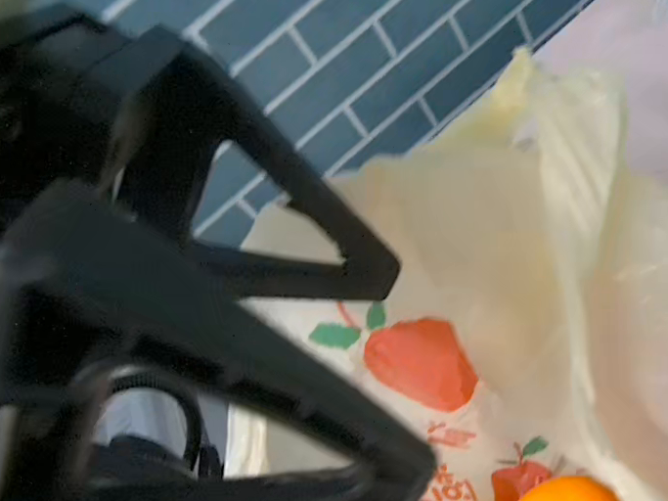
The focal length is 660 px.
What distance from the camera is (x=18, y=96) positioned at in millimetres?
124

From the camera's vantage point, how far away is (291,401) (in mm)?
106

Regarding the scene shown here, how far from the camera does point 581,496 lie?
27.8 centimetres

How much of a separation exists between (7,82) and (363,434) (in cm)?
7.7

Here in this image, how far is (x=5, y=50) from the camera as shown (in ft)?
0.41

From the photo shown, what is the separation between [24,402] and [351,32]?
55.5 cm

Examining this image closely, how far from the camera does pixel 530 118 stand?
0.23 metres

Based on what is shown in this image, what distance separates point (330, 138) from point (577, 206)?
0.48m

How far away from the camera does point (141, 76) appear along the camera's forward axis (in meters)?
0.14

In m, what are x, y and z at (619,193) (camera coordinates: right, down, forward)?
(0.093, -0.017, 0.200)

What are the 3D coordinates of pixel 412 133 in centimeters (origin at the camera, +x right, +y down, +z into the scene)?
(8.5, -10.7, 67.5)

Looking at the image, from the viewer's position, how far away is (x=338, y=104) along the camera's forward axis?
63.9 centimetres

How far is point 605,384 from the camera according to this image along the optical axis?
155mm

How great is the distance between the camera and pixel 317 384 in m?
0.10

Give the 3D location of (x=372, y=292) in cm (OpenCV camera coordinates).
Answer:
(1.3, 1.2, 19.1)
